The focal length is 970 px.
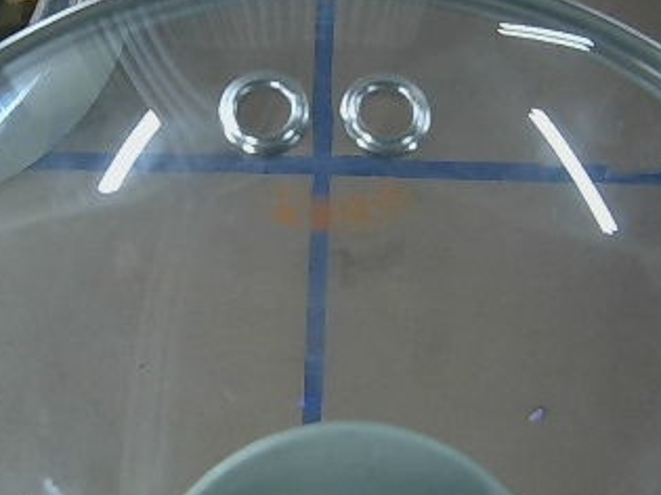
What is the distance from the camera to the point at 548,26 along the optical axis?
0.197 meters

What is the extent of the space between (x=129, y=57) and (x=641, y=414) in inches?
15.29

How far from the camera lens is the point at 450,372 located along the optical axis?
1.656 feet

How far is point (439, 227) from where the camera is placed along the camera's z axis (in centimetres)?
49.3

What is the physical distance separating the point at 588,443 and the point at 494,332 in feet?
0.243

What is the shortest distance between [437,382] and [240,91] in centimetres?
30.9

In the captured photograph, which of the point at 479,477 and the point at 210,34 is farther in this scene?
the point at 210,34

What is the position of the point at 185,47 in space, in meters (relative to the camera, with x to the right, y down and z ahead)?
(-0.031, -0.043, 0.204)

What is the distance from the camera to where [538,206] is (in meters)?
0.493

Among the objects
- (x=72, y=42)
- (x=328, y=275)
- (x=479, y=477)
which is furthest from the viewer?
(x=328, y=275)

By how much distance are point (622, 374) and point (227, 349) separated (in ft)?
0.682

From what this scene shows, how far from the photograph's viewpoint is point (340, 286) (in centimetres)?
48.8

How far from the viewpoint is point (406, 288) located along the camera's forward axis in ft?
1.634

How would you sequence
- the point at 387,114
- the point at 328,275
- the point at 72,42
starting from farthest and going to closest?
the point at 328,275 > the point at 387,114 > the point at 72,42

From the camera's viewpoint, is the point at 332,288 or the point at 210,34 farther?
the point at 332,288

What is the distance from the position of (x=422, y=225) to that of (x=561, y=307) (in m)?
0.085

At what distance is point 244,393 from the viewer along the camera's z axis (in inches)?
17.57

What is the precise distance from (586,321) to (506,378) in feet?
0.165

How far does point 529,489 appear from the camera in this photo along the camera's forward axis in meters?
0.502

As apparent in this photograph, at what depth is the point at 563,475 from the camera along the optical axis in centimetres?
50.7

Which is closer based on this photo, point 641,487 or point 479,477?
point 479,477

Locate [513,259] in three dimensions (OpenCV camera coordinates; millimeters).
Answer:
(93, 6, 500)

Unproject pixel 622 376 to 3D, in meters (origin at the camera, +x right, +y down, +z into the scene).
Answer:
(0.149, 0.066, 0.509)
